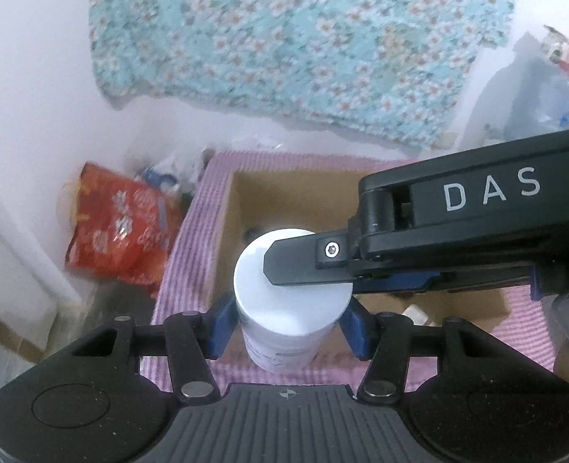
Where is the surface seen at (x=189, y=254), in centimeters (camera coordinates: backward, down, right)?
(-41.5, 3.2, -13.1)

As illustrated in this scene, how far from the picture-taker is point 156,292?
83.7 centimetres

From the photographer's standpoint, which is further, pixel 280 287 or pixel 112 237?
pixel 112 237

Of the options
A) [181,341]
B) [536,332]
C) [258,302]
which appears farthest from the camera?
[536,332]

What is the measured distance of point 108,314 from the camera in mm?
826

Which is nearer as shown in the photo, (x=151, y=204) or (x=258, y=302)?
(x=258, y=302)

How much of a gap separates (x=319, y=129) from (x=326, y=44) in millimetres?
308

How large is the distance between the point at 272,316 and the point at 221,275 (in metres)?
0.19

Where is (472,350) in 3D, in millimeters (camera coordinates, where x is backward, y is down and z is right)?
(-77, 37, 57)

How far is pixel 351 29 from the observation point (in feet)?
2.38

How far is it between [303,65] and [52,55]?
73.2 cm

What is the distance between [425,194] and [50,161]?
886 mm

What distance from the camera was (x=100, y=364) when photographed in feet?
0.21

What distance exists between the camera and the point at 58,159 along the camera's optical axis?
0.66 metres

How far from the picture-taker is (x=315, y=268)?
0.338ft

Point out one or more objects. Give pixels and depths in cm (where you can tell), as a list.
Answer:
- floral blue cloth [288,37]: 75.4 cm
- pink checked cloth [188,244]: 42.9 cm
- wide white cap [289,298]: 11.9 cm
- red printed bag [119,227]: 69.7 cm
- open cardboard box [239,202]

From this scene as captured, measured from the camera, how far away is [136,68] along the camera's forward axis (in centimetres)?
81.6

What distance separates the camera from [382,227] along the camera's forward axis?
0.06 meters
